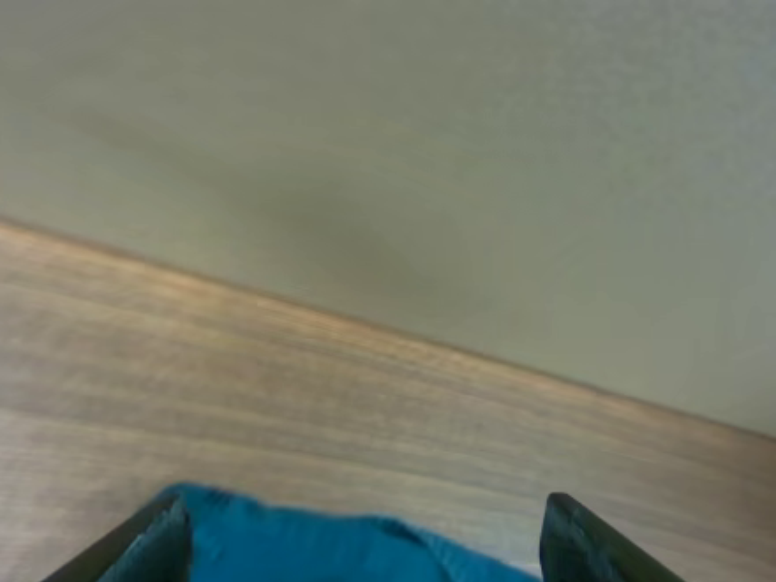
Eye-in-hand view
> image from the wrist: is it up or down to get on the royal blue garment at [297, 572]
Down.
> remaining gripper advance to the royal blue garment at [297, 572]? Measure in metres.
Roughly 0.115 meters.
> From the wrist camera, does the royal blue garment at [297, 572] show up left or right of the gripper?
Left.
